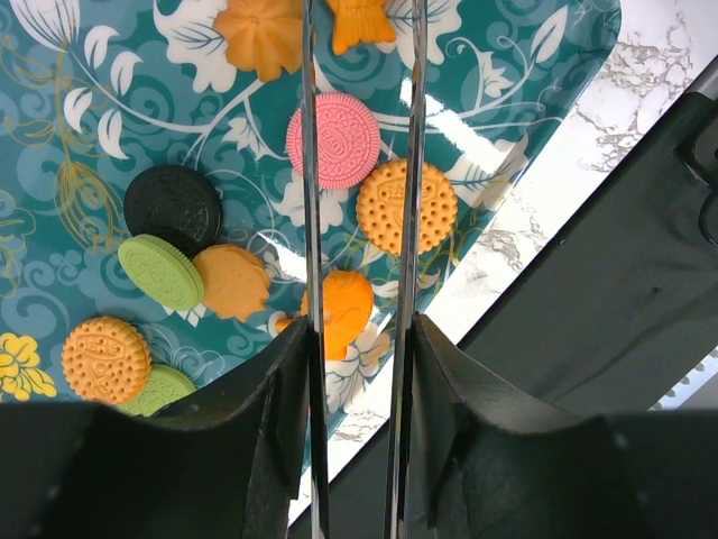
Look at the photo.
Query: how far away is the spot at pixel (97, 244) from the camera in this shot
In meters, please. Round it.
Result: 0.23 m
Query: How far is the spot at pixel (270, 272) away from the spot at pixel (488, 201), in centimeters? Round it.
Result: 12 cm
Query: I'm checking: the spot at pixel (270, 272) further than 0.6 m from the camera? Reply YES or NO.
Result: NO
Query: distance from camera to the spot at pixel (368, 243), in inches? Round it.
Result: 9 in
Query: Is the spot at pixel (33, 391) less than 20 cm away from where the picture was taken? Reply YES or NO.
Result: NO
